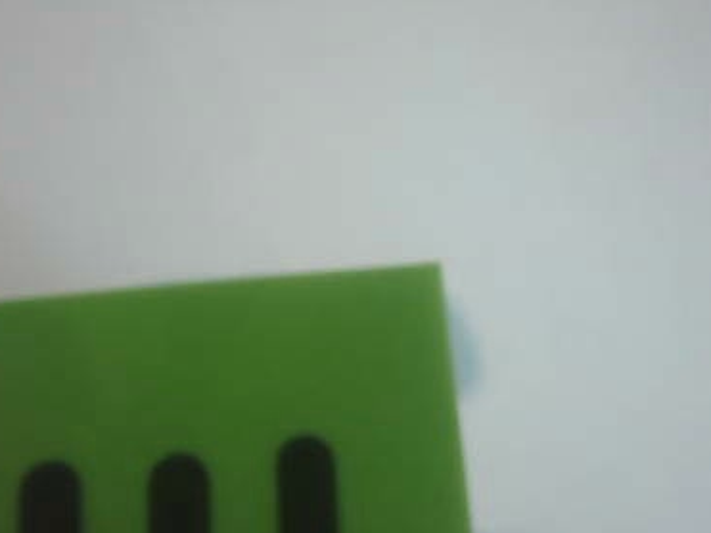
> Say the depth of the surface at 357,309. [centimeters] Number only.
8.5
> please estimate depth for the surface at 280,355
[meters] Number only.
0.083
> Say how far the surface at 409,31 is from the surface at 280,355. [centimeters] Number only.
16.0
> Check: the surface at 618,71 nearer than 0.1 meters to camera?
No.
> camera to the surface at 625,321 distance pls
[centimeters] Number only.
20.7
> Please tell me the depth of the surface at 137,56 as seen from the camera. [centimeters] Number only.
22.0
